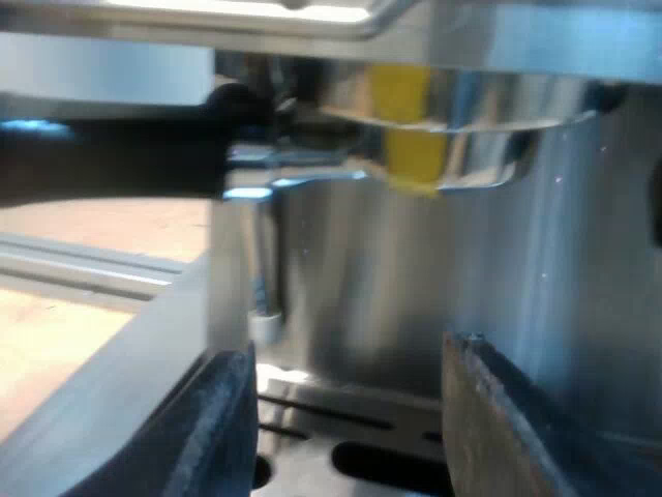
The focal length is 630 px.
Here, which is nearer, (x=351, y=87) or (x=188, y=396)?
(x=188, y=396)

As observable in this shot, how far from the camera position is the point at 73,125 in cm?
16.7

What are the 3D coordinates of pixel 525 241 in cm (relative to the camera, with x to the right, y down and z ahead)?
(7.2, -0.7, 24.6)

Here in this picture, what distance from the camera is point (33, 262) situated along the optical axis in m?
0.454

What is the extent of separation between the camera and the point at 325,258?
272mm

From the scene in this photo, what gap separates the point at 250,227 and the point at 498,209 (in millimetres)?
103

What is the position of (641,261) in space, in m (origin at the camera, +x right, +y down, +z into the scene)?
(0.113, 0.001, 0.238)

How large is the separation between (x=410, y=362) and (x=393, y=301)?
1.23 inches

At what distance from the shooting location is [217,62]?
0.809 ft

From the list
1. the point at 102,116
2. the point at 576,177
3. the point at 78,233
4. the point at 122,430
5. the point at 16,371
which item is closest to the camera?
the point at 102,116

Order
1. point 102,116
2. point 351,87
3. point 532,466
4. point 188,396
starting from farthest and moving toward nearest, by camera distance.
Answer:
point 102,116, point 351,87, point 188,396, point 532,466

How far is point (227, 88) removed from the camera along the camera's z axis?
0.242 m

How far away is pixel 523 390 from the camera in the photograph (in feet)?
0.311

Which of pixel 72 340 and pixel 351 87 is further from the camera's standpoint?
pixel 72 340

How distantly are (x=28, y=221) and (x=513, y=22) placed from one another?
0.549 meters

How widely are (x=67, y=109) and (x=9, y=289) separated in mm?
344

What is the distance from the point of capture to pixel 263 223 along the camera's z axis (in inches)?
10.64

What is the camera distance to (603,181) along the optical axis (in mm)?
231

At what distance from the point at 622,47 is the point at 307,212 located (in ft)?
0.563

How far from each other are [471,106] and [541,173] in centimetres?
10.4

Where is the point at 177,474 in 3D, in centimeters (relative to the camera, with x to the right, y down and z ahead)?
(-2.0, 2.7, 7.9)

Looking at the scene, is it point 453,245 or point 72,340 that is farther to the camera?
point 72,340

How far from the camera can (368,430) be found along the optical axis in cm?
26.9
